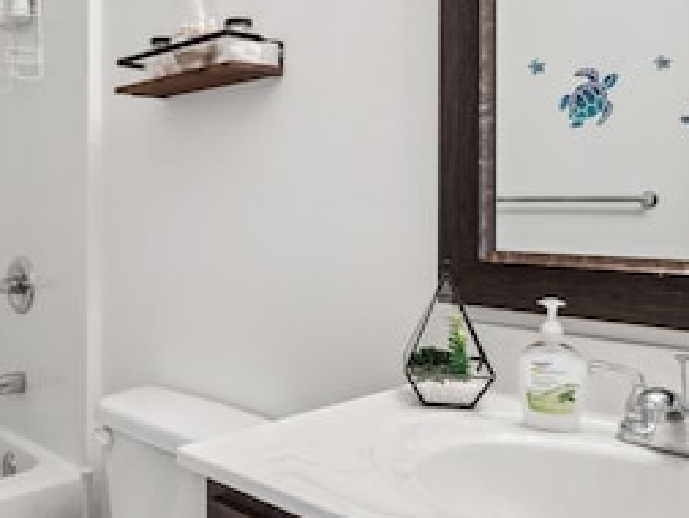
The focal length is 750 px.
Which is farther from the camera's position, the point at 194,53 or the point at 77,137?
the point at 77,137

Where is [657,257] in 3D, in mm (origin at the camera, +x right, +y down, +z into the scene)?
(408, -8, 1097)

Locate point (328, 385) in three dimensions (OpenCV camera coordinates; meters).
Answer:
(-0.04, 0.24, 1.47)

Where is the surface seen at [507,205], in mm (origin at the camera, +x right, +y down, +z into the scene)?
(243, -88, 1222)

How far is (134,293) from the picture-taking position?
1883 mm

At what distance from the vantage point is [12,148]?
226 centimetres

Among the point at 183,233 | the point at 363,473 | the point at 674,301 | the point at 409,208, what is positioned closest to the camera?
the point at 363,473

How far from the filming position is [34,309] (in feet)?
7.06

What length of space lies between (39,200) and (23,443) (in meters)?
0.72

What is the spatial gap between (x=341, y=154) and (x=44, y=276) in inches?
44.8

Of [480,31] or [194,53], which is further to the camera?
[194,53]

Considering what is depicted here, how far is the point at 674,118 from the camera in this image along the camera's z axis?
1088mm

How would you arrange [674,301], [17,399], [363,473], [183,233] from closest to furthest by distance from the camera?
[363,473], [674,301], [183,233], [17,399]

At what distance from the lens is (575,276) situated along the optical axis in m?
1.15

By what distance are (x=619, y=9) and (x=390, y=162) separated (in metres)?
0.43

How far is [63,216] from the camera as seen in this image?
203 centimetres

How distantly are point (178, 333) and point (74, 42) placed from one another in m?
0.89

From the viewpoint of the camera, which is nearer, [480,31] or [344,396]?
[480,31]

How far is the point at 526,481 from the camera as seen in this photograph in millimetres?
1030

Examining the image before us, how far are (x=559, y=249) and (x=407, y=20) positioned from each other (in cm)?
47

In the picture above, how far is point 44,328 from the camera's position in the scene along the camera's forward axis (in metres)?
2.11

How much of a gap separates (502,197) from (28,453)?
154 centimetres

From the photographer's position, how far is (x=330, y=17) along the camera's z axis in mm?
1427
